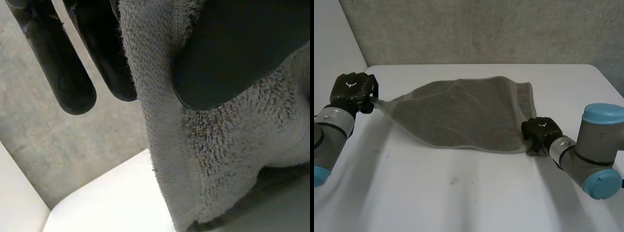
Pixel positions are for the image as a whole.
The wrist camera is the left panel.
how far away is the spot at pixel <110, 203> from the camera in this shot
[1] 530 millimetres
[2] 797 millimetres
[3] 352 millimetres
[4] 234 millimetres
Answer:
[1] 530 millimetres
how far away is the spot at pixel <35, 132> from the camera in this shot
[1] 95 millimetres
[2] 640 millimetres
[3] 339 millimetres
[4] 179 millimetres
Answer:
[2] 640 millimetres
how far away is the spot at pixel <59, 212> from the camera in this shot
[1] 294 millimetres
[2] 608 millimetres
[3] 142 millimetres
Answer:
[2] 608 millimetres
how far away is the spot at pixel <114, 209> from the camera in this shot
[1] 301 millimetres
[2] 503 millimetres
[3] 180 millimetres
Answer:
[2] 503 millimetres
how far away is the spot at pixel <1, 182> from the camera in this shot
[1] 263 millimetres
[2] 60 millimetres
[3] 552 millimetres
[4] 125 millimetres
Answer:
[3] 552 millimetres
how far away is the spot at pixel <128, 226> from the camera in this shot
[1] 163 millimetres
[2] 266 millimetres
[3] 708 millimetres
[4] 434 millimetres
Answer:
[4] 434 millimetres
